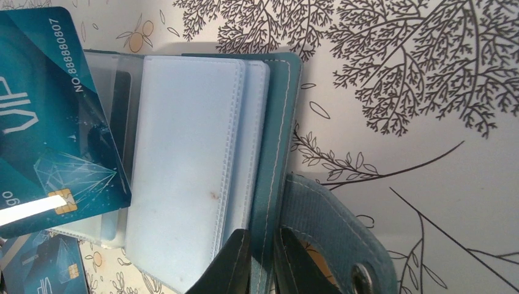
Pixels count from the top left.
How far to the side of the end effector does the snap strap at 331,227 lie (m)? Roughly is fine.
The sideways correction needed to align the end effector with the snap strap at 331,227 is 0.02 m right.
to reach the blue credit card at 49,110 do the jaws go right? Yes or no?
No
Looking through the wrist camera, do I go up or down to face the blue credit card at 49,110 head-on?
For the jaws to point directly at the blue credit card at 49,110, the camera frame direction is up.
